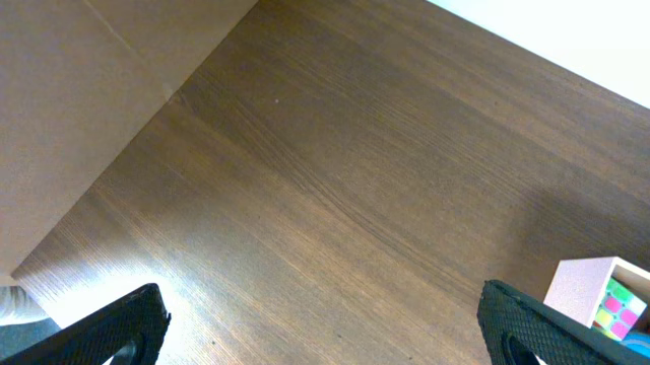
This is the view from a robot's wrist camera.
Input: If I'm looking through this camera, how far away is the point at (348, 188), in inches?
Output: Depth: 20.5 in.
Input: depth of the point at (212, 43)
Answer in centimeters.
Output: Depth: 60.8 cm.
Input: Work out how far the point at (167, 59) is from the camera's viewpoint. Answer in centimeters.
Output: The camera is 54.2 cm from the point at (167, 59).
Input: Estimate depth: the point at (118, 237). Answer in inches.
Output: It's roughly 20.8 in from the lens.
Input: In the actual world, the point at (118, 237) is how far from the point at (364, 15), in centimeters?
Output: I get 57.8 cm.
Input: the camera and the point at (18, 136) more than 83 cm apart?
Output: nope
